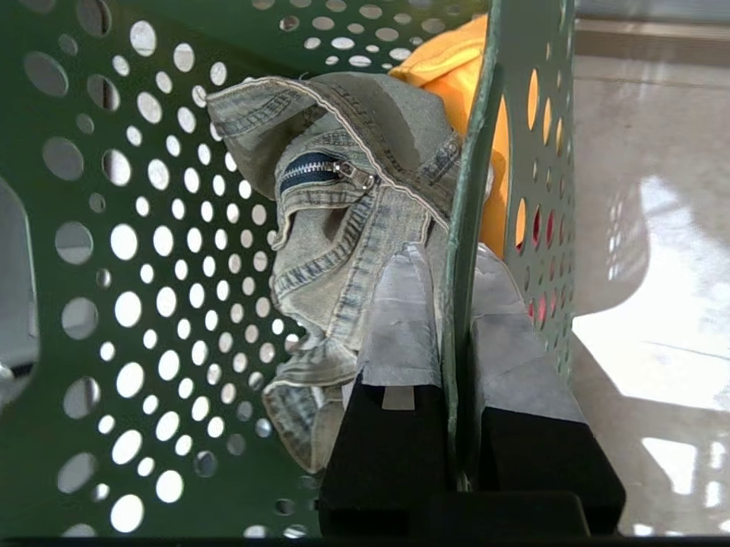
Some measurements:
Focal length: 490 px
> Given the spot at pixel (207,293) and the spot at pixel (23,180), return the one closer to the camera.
The spot at pixel (23,180).
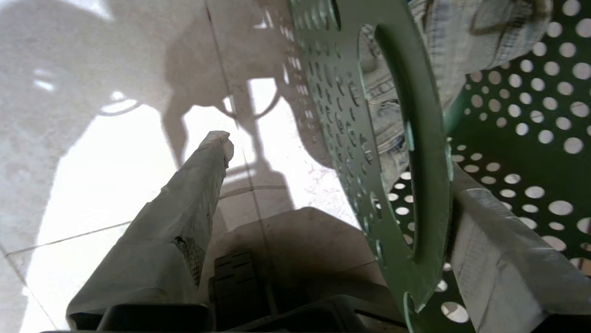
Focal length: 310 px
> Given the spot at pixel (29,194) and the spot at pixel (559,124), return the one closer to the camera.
The spot at pixel (559,124).
